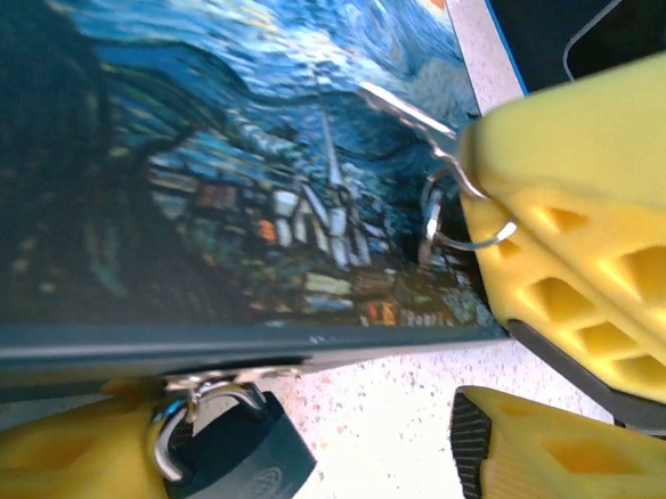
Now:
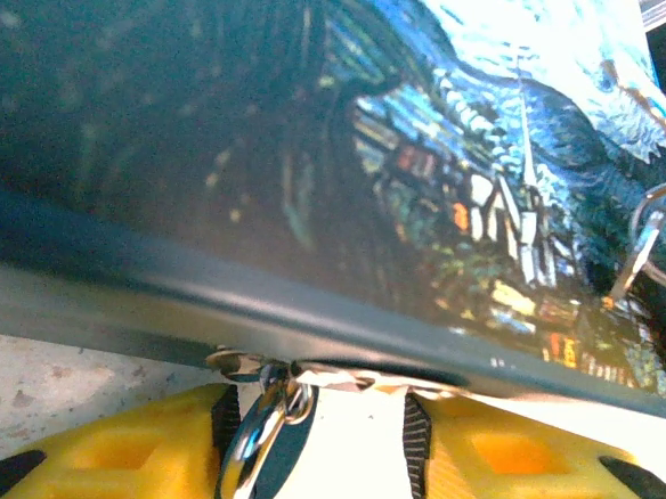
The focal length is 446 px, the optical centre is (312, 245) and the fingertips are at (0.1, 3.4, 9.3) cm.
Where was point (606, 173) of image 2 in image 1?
[416, 153]
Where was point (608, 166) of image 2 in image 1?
[418, 147]
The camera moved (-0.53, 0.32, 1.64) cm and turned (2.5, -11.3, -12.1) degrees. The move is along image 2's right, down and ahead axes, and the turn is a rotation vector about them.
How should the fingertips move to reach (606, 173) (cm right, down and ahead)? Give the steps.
In image 1: (416, 153)
Lens distortion: small
With the camera's turn undone = (416, 153) rotated by (-2.5, 11.3, 12.1) degrees = (529, 202)
Parallax in x = 529 - 606 = -77 px
Pixels from centre = 529 - 312 = 217 px
Depth = (focal length * move right - pixels from centre * move ahead) / parallax = (446 * (-0.53) - 217 * 1.64) / (-77) = (-236.38 - 355.88) / (-77) = -592.26 / (-77) = 7.7 cm
Right of the camera = (x - centre x) * depth / focal length = (606 - 312) * 7.7 / 446 = 5.1 cm
Down from the camera = (y - centre y) * depth / focal length = (173 - 245) * 7.7 / 446 = -1.2 cm
From the fingertips = (right, down, depth) - fingertips = (5.1, -1.2, 7.7) - (0.1, 3.4, 9.3) = (5.0, -4.6, -1.6) cm
Would closing now pinch that exact spot? no
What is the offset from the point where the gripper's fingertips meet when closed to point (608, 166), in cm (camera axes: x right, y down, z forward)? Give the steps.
In image 1: (418, 147)
Lens distortion: small
With the camera's turn undone = (418, 147) rotated by (-2.5, 11.3, 12.1) degrees = (533, 196)
Parallax in x = 533 - 608 = -75 px
Pixels from centre = 533 - 312 = 221 px
Depth = (focal length * move right - pixels from centre * move ahead) / parallax = (446 * (-0.53) - 221 * 1.64) / (-75) = (-236.38 - 362.44) / (-75) = -598.82 / (-75) = 8.0 cm
Right of the camera = (x - centre x) * depth / focal length = (608 - 312) * 8.0 / 446 = 5.3 cm
Down from the camera = (y - centre y) * depth / focal length = (166 - 245) * 8.0 / 446 = -1.4 cm
From the fingertips = (right, down, depth) - fingertips = (5.3, -1.4, 8.0) - (0.1, 3.4, 9.3) = (5.2, -4.8, -1.3) cm
Would closing now pinch that exact spot? no
